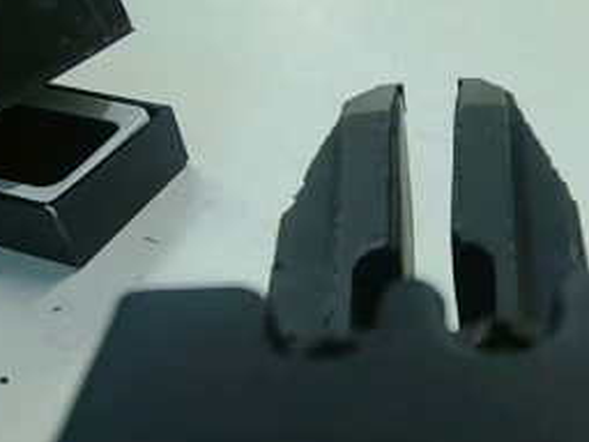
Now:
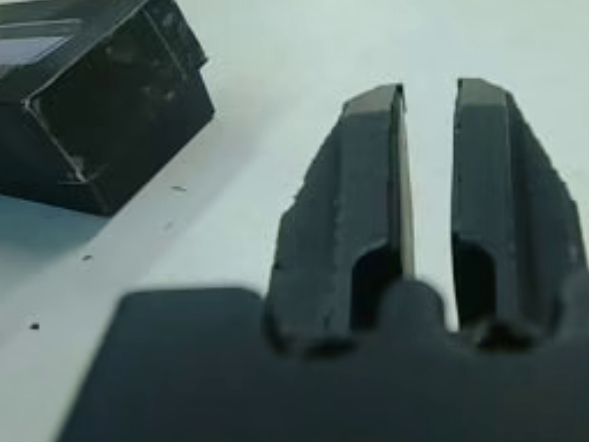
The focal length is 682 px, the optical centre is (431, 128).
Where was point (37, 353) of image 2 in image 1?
[9, 404]
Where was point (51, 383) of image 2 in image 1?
out of view
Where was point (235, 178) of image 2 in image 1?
[210, 231]
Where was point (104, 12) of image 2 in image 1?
moved
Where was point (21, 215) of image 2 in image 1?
out of view
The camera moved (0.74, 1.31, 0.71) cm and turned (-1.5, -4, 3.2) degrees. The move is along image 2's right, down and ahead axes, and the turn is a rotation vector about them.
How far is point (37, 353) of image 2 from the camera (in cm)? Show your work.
Match in image 1: (9, 404)
Lens distortion: small
Without the rotation = (9, 404) rotated by (1.5, 4, -3.2) degrees = (91, 394)
Parallax in x = 91 - 37 = 54 px
Pixels from centre = 91 - 431 = -340 px
Depth = (focal length * move right - pixels from centre * move ahead) / parallax = (682 * 0.74 - (-340) * 0.71) / 54 = (504.68 - (-241.4)) / 54 = 746.08 / 54 = 13.8 cm
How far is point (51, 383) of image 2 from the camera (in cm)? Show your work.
Match in image 1: out of view, so can't triangulate
Depth: about 14.1 cm
